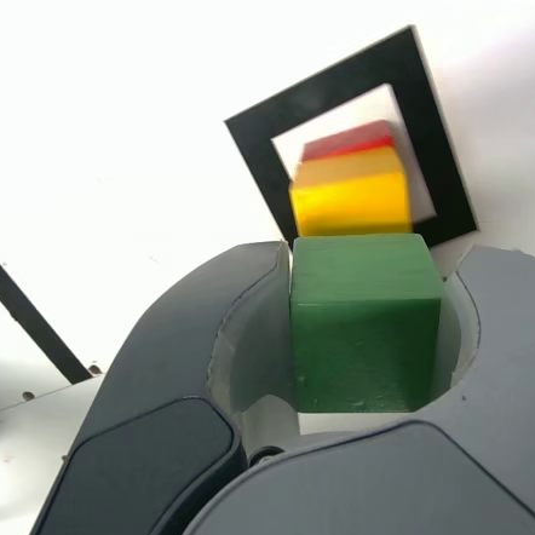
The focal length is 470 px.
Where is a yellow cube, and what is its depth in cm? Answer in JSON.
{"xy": [349, 202], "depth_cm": 16.8}
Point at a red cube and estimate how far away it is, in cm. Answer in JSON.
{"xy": [346, 141], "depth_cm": 21.5}
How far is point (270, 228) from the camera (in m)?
0.262
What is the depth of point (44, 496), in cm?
40.4
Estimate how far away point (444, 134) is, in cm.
22.9
